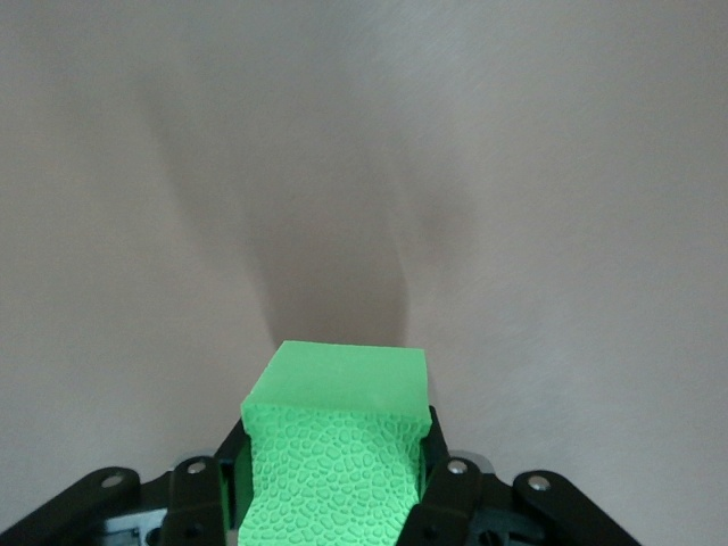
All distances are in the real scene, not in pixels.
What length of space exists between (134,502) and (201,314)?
144 mm

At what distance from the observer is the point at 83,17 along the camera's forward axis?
0.221 metres

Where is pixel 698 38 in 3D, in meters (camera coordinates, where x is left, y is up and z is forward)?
(-0.138, 0.100, 0.182)

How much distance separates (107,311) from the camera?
251 millimetres

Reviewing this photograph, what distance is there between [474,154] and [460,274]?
5.7 centimetres

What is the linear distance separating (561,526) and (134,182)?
0.241 m

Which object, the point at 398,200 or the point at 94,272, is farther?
the point at 94,272

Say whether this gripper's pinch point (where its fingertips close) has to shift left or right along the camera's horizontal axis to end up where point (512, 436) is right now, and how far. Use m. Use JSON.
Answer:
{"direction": "right", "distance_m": 0.085}

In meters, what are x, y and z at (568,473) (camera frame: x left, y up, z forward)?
(-0.104, -0.101, 0.226)

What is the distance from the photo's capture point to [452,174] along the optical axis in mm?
207

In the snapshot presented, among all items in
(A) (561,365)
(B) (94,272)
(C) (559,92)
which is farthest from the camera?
(B) (94,272)

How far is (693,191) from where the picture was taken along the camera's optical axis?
0.634 ft

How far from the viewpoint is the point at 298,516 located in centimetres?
13.3

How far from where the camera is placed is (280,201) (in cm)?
22.3

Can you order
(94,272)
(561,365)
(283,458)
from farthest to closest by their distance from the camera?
(94,272)
(561,365)
(283,458)

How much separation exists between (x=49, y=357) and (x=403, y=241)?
22.4 centimetres

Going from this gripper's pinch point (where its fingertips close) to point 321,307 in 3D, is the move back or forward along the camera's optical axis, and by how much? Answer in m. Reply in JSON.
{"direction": "forward", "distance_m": 0.066}

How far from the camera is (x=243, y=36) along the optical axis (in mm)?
211

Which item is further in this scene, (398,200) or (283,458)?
(398,200)

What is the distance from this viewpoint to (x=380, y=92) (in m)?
0.206

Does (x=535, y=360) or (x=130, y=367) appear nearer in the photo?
(x=535, y=360)

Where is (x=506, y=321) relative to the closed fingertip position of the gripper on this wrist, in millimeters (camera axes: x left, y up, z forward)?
(-79, 41, 52)

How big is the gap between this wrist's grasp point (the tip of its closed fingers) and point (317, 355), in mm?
34

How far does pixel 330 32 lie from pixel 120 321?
0.632 ft

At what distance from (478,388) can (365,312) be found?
0.070 metres

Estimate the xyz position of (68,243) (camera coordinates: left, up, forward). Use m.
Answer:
(0.169, 0.019, 0.247)

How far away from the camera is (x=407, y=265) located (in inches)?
8.62
